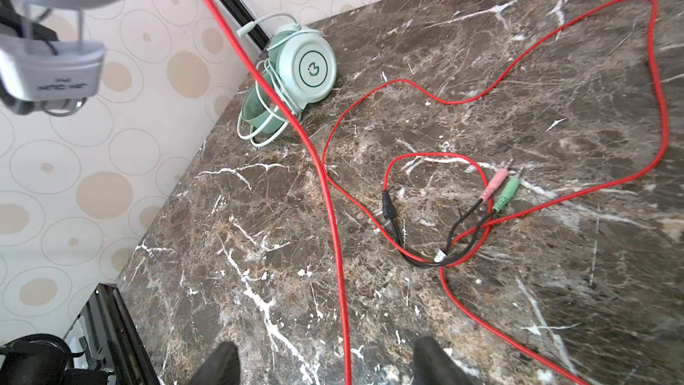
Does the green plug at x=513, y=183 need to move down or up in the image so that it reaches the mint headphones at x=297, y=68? up
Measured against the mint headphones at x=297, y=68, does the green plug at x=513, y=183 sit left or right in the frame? right
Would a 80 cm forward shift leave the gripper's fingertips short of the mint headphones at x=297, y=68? no
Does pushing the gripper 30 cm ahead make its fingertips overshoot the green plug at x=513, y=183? yes
